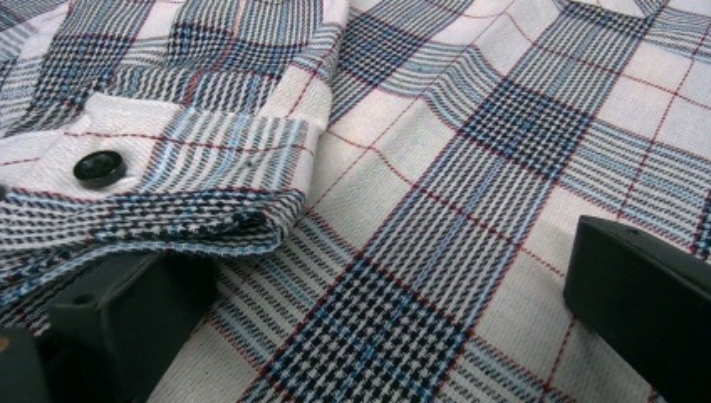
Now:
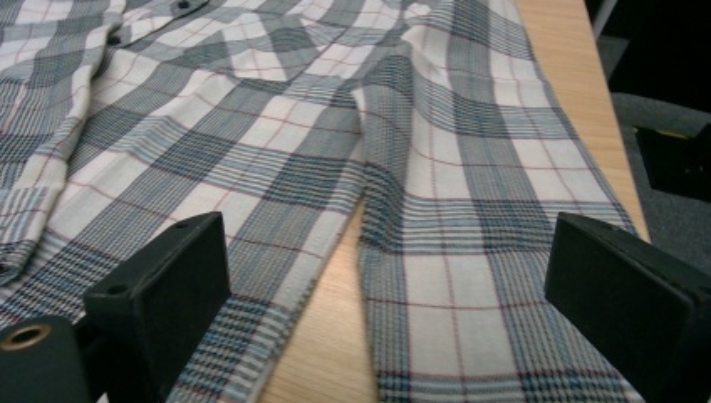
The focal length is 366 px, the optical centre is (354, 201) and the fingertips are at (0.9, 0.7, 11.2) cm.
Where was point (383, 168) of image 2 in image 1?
out of view
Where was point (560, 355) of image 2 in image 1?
out of view
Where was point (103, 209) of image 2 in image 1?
[398, 200]
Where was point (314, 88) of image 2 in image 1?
[707, 37]
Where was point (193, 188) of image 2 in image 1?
[548, 196]
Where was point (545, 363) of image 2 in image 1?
out of view
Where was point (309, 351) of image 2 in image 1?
out of view
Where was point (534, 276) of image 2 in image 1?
out of view
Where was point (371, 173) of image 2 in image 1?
out of view
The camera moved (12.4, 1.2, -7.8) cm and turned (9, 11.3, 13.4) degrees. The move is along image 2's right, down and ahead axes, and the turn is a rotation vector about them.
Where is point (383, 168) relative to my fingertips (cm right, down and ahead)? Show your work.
Same point in image 1: out of view, so can't triangulate
Depth by eye ≈ 18.4 cm
Right of the camera = (x − centre x) × depth / focal length = (383 − 354) × 18.4 / 366 = 1.5 cm
Down from the camera = (y − centre y) × depth / focal length = (168 − 201) × 18.4 / 366 = -1.7 cm
Offset = (right, down, depth) − fingertips = (1.5, -1.7, 18.4) − (0.9, 0.7, 11.2) = (0.6, -2.4, 7.2) cm
Between the fingers? no
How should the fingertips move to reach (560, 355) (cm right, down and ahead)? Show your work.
Same point in image 1: out of view, so can't triangulate
Depth by eye ≈ 13.4 cm
Right of the camera = (x − centre x) × depth / focal length = (560 − 354) × 13.4 / 366 = 7.5 cm
Down from the camera = (y − centre y) × depth / focal length = (355 − 201) × 13.4 / 366 = 5.6 cm
Offset = (right, down, depth) − fingertips = (7.5, 5.6, 13.4) − (0.9, 0.7, 11.2) = (6.6, 4.9, 2.2) cm
Between the fingers? no
